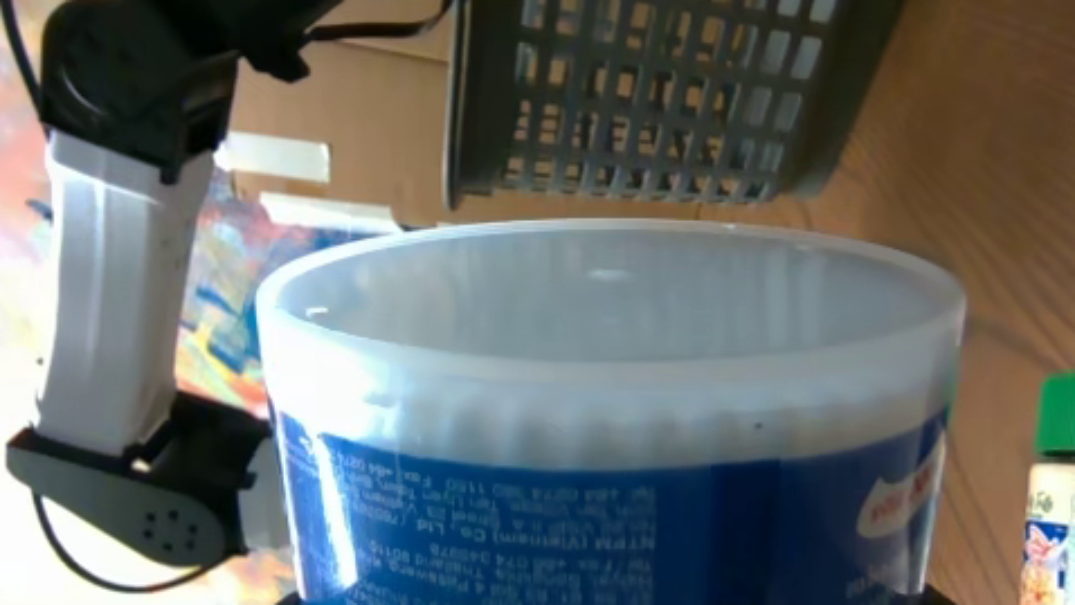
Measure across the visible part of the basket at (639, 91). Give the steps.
True span ≈ 28.0 cm
Opposite edges: (450, 97), (862, 97)
Span in pixels = 862 - 450 = 412 px
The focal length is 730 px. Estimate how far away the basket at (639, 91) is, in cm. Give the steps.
Depth = focal length * true span / span in pixels = 730 * 28.0 / 412 = 49.6 cm
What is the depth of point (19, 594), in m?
1.360
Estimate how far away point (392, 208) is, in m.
0.980
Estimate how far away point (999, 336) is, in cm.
32.7
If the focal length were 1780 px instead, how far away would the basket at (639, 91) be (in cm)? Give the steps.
Depth = focal length * true span / span in pixels = 1780 * 28.0 / 412 = 121.0 cm
